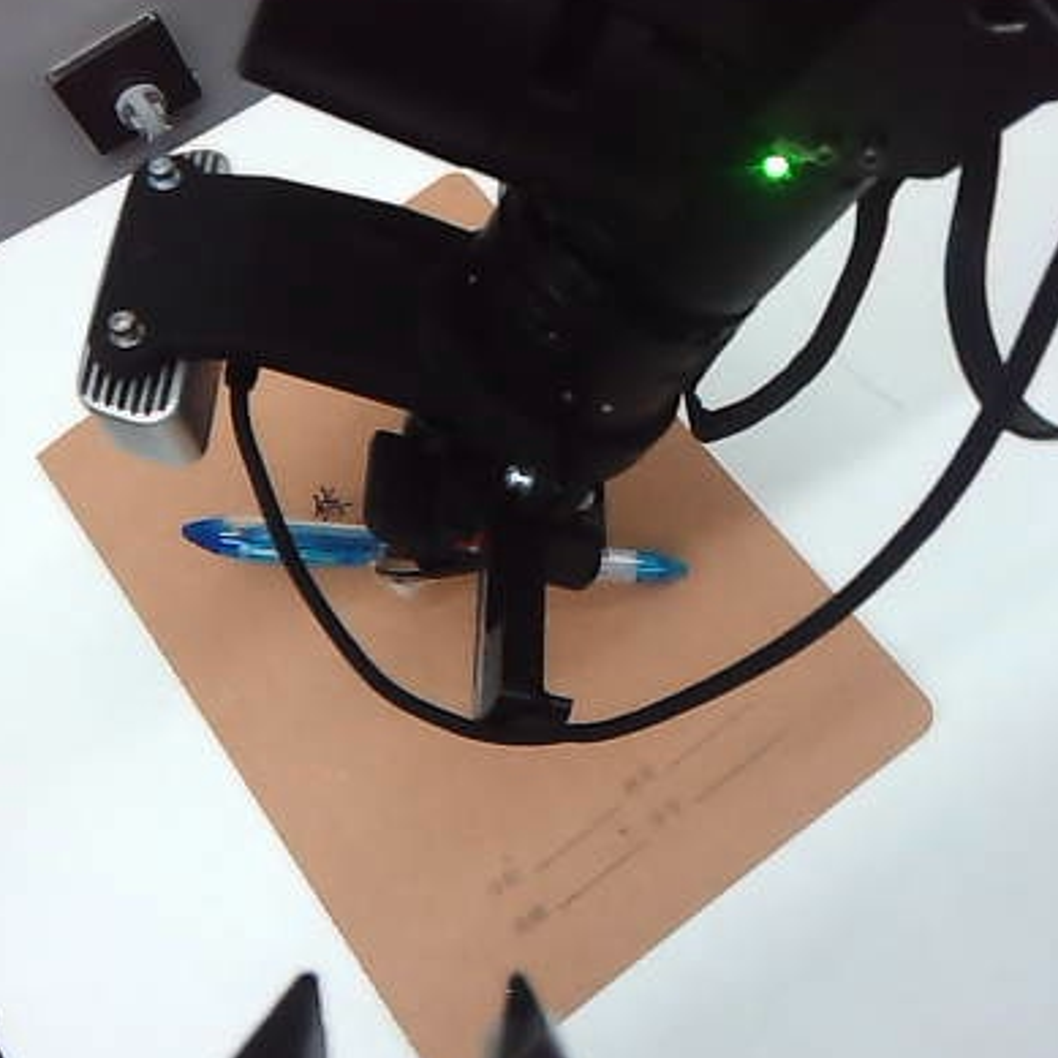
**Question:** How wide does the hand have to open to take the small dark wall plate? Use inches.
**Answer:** 3.5

